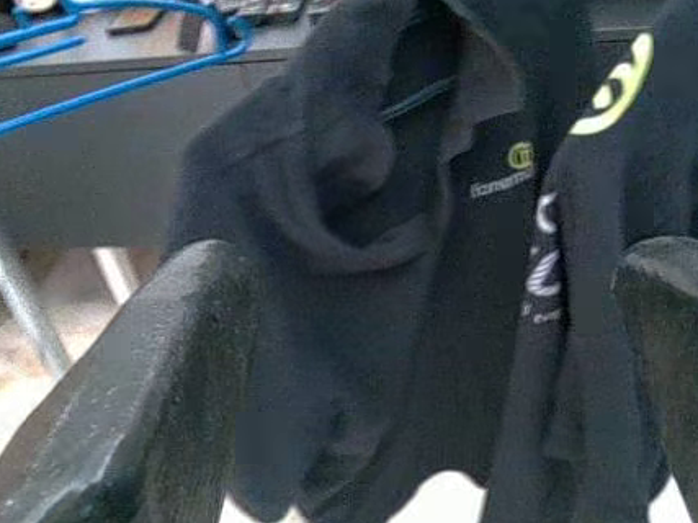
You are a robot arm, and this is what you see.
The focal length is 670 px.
For point (221, 125) and point (219, 433), which is farther from the camera? Answer in a sentence.
Answer:
The farther one is point (221, 125).
How far away from the viewer does point (667, 389) sit? [centimeters] Tell me briefly.
Answer:
Roughly 8.3 centimetres.
between point (476, 107) and point (111, 411) which is further from camera
Tell me briefly.
Answer:
Probably point (476, 107).
Could you figure out which of point (671, 453) and point (157, 432) is farther away? Tell me briefly.
Answer:
Point (671, 453), I'd say.
what is distance between point (667, 389) and point (221, 125)
[centimeters] Tell me briefly.
Answer:
Somewhere around 25.8 centimetres.
If you stretched a string from point (671, 453) straight to point (476, 107), how long would it be? [centimeters] Tell me briefly.
Answer:
Estimated: 31.4 centimetres.
